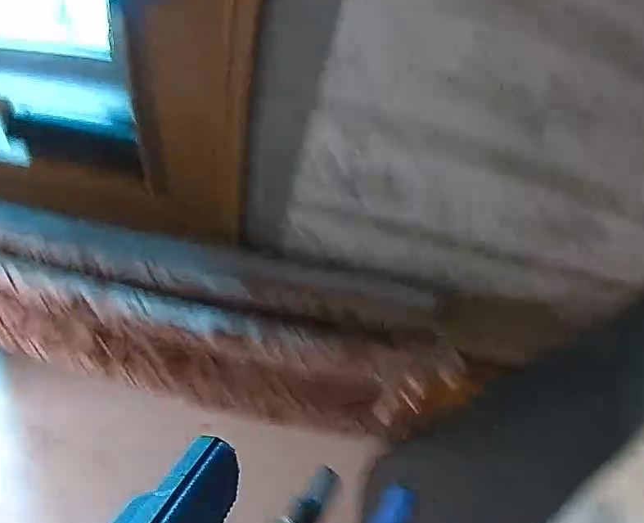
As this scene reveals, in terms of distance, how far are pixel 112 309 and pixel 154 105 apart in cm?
26.0

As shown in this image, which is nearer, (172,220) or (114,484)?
(172,220)

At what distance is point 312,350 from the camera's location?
0.638m

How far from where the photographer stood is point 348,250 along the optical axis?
0.656 metres

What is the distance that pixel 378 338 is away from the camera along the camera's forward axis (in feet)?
2.157

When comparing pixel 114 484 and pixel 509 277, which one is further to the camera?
pixel 114 484

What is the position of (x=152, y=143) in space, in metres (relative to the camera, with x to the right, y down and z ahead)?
(-0.202, -0.135, 0.554)

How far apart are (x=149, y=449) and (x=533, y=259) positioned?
1634 mm

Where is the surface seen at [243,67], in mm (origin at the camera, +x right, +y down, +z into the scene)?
(-80, -178, 442)

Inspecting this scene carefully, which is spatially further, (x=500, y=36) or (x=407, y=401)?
(x=407, y=401)

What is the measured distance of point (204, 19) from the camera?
0.401 metres

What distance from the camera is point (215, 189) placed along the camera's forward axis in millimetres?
609

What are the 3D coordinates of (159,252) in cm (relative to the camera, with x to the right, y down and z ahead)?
(-22.1, -1.3, 65.2)

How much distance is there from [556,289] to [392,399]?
29.0 cm

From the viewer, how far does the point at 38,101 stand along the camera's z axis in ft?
1.923

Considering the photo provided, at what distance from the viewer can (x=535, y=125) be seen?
0.420 m

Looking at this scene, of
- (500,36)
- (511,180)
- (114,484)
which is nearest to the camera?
(500,36)

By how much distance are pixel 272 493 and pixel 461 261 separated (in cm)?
139.5

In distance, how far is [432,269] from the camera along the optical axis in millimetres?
660

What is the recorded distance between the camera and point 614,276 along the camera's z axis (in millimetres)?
574

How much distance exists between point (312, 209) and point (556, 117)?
0.304m

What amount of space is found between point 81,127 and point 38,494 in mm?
1660

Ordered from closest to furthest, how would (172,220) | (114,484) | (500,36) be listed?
(500,36) < (172,220) < (114,484)
